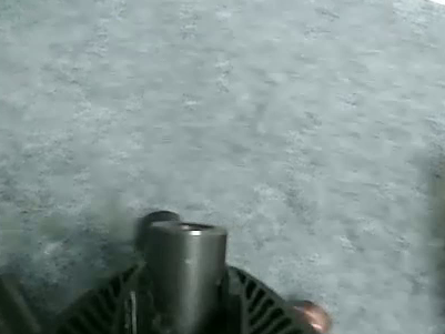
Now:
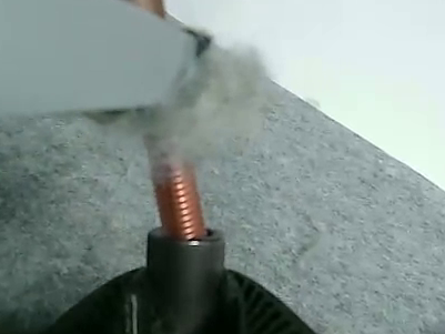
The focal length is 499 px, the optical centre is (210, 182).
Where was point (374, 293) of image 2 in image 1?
[350, 135]
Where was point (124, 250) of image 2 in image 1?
[49, 170]
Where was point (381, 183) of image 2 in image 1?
[343, 8]
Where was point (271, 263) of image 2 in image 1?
[224, 135]
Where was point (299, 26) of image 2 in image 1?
out of view
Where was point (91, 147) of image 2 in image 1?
out of view
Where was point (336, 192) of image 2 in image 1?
[292, 34]
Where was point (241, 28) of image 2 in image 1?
out of view
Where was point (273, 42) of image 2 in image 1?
out of view
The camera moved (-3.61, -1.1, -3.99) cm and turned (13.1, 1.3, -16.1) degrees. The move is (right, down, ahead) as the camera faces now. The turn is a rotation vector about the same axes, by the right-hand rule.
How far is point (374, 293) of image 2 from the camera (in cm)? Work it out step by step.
In image 1: (350, 135)
Lens distortion: small
Corrected for the turn = (350, 135) rotated by (-13.1, -1.3, 16.1) degrees = (331, 288)
Parallax in x = 331 - 374 = -43 px
Pixels from centre = 331 - 210 = 121 px
Depth = (focal length * move right - pixels from centre * move ahead) / parallax = (499 * (-3.61) - 121 * (-3.99)) / (-43) = (-1801.39 - (-482.79)) / (-43) = -1318.6 / (-43) = 30.7 cm
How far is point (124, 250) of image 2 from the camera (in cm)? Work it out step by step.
In image 1: (49, 170)
Lens distortion: small
Corrected for the turn = (49, 170) rotated by (-13.1, -1.3, 16.1) degrees = (28, 237)
Parallax in x = 28 - 124 = -96 px
Pixels from centre = 28 - 210 = -182 px
Depth = (focal length * move right - pixels from centre * move ahead) / parallax = (499 * (-3.61) - (-182) * (-3.99)) / (-96) = (-1801.39 - 726.18) / (-96) = -2527.57 / (-96) = 26.3 cm
